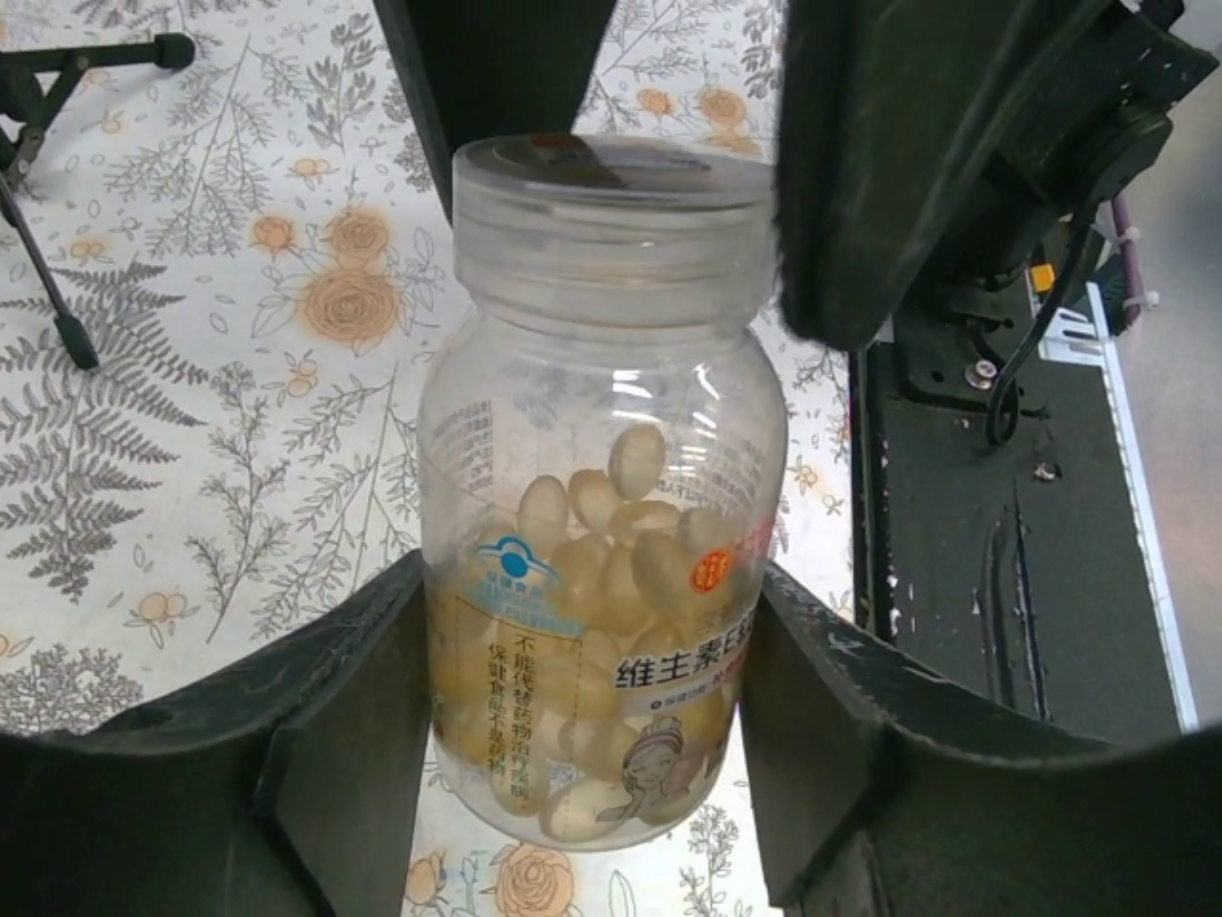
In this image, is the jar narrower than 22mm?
no
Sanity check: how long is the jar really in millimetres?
approx. 99mm
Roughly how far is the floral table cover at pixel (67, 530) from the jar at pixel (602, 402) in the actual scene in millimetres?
approx. 300mm
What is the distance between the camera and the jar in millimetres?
approx. 92mm
